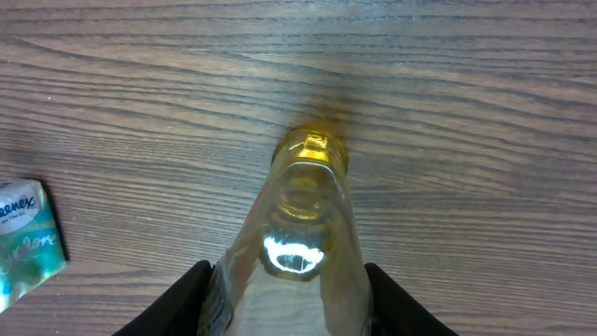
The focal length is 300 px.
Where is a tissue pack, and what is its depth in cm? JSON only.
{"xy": [22, 237], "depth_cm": 20.0}
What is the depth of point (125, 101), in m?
0.189
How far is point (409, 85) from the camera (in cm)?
16.9
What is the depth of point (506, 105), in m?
0.167
